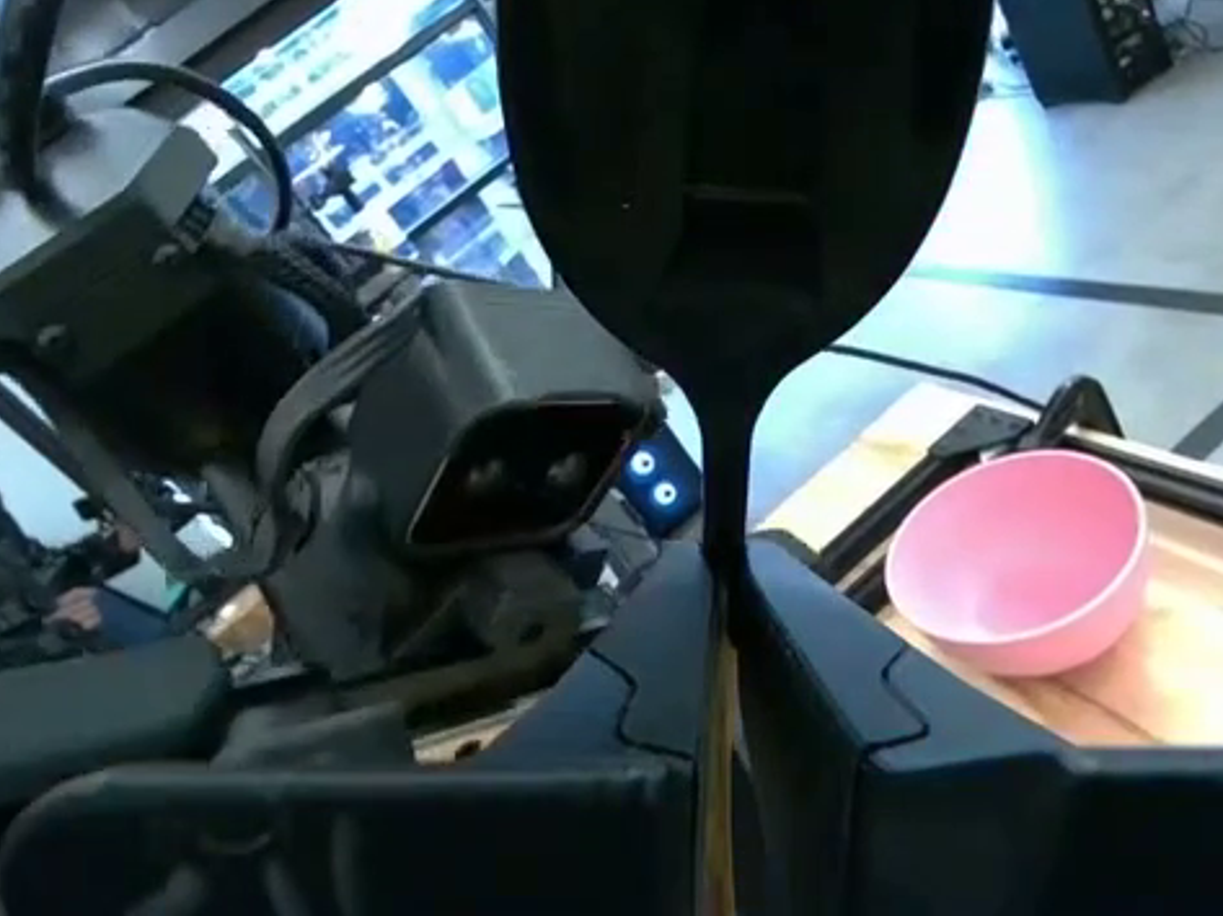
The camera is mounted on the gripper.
Question: I'm trying to figure out the layout here. Is the black spatula seen at 725,218 on the left or the right of the pink bowl seen at 1025,560 in the photo?
Answer: left

Question: Is the 0.34 m finger gap too small to fit the pink bowl seen at 1025,560? (yes/no)
Answer: no

Question: If the robot picked up the pink bowl seen at 1025,560, which way would it have to carry it in the image to reach the black spatula seen at 725,218, down or up?
Answer: up

